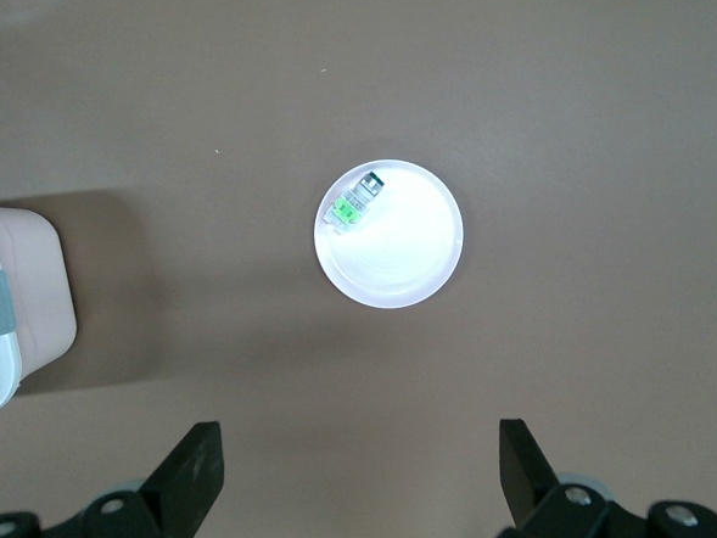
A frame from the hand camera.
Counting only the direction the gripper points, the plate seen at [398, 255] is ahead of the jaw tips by 44.1 cm.
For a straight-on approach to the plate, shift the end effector 2.3 cm right and 1.2 cm up.
